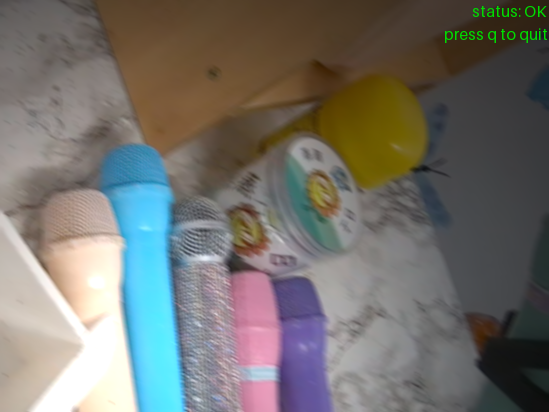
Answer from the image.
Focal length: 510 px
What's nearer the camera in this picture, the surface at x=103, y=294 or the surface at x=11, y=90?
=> the surface at x=103, y=294
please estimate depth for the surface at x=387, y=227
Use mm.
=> 611 mm
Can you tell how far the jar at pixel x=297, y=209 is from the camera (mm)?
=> 340 mm
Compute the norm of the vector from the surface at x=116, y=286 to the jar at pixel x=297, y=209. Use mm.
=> 126 mm
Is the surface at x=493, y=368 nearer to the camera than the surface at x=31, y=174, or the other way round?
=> the surface at x=493, y=368
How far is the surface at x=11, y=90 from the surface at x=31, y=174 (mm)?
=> 56 mm
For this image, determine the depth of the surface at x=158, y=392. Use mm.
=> 274 mm
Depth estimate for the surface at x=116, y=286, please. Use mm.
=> 263 mm
